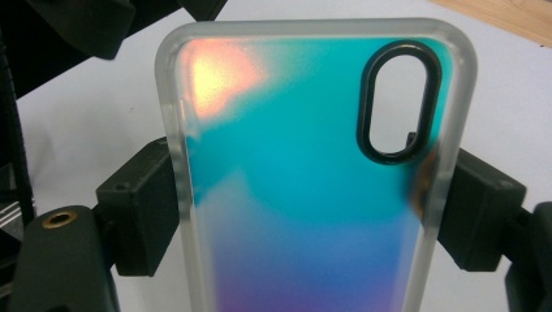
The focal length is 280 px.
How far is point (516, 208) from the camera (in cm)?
6.6
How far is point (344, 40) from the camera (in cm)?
6.5
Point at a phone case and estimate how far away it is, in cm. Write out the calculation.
Position in the image: (306, 189)
Edges: (173, 165), (455, 165)
Span in the image = 455 − 173 = 282 px
Real span ≈ 7.5 cm
Distance from the camera = focal length × real span / span in the image = 280 × 7.5 / 282 = 7.4 cm
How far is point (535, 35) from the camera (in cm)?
31.2
